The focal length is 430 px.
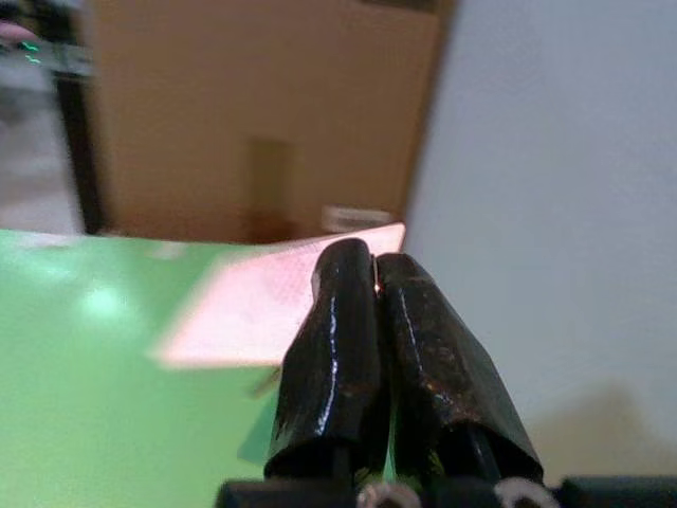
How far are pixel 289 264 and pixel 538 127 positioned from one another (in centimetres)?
18.5

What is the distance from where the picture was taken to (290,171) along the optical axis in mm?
440

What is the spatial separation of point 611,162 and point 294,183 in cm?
30.5

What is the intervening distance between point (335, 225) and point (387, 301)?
40.2 centimetres

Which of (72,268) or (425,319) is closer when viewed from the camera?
(425,319)

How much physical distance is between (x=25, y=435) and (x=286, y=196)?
29.4cm

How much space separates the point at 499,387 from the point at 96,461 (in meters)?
0.231

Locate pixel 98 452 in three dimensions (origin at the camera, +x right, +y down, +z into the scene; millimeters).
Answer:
(-124, 106, 223)

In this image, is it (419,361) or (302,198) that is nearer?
(419,361)

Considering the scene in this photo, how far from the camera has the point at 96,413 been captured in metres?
0.245

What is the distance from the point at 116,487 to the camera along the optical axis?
208 millimetres

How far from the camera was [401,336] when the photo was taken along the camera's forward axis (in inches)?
2.57

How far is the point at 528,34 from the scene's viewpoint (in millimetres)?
276

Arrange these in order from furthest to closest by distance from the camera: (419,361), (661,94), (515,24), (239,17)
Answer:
(239,17)
(515,24)
(661,94)
(419,361)

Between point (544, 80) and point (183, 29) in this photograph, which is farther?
point (183, 29)

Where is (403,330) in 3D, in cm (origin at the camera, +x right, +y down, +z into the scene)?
(1.0, 1.3, 6.6)

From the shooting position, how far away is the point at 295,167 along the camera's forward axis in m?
0.439

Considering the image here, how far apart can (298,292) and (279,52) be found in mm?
308

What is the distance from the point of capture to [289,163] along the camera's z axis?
0.436 meters

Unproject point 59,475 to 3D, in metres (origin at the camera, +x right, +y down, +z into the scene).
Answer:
(-0.135, 0.111, 0.210)

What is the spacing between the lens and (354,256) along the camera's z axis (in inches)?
3.31

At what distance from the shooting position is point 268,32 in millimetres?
380

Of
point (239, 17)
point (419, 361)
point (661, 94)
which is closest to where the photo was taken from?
point (419, 361)
